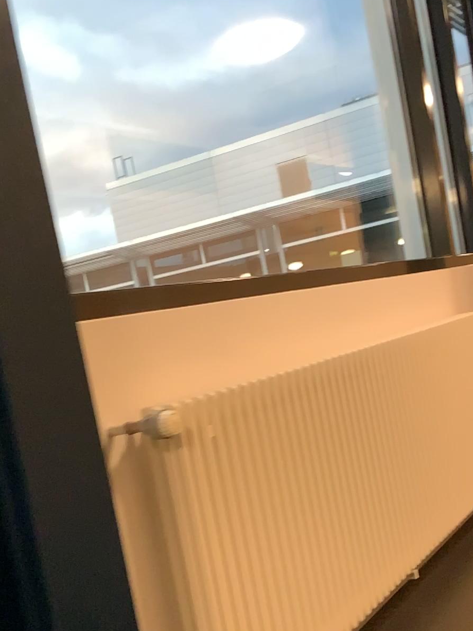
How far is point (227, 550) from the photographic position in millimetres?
1865

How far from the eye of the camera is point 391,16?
411 cm

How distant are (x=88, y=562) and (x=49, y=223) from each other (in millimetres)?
502

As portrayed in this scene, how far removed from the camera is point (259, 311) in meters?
2.35

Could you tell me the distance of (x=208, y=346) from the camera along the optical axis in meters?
2.11

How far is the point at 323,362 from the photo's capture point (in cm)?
239

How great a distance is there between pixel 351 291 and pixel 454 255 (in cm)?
125

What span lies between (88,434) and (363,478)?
4.51 feet

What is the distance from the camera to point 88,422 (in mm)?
1276

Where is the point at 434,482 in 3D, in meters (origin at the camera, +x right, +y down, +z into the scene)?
(0.71, 0.60, 2.96)

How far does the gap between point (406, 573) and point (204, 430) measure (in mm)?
1178

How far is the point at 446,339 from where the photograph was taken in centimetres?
329

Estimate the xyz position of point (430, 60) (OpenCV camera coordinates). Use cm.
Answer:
(92, -120, 402)

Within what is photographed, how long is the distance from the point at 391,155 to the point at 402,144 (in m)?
0.08

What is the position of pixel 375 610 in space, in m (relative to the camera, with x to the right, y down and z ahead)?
(0.43, 0.92, 2.56)

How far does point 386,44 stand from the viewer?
13.4 feet

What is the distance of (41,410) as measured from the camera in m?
1.22
